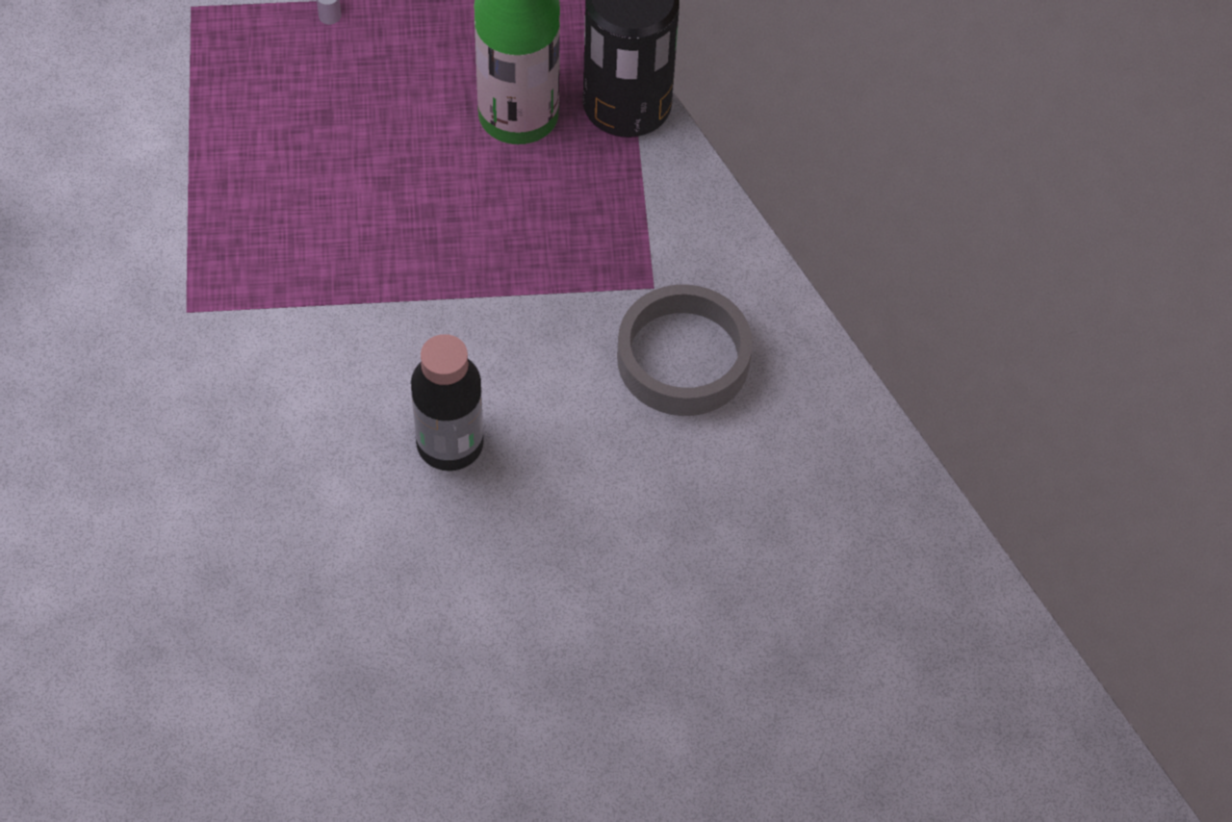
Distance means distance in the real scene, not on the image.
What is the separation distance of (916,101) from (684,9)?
0.915ft

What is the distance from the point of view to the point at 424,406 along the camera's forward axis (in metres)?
1.53

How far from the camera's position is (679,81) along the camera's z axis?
2.57 metres

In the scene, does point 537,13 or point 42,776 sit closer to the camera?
point 42,776

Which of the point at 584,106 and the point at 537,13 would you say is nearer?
the point at 537,13

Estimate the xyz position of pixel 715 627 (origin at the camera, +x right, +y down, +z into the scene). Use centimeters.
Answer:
(6.5, 14.1, 153.9)

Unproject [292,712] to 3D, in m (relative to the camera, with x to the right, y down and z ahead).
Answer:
(-0.205, 0.191, 1.501)

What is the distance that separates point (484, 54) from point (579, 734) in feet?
1.60

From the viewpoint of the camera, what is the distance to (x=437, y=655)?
4.998 feet

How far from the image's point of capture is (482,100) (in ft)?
5.62

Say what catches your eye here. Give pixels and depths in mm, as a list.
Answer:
- can (629, 64): 1662 mm

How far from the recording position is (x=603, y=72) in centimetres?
168.0

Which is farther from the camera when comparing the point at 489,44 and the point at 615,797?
the point at 489,44

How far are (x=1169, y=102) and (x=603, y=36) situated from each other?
1113 millimetres

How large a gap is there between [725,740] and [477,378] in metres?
0.28

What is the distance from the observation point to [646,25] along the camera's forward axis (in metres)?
1.64

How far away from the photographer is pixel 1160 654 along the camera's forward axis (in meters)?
2.23

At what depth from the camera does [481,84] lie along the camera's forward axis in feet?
5.57
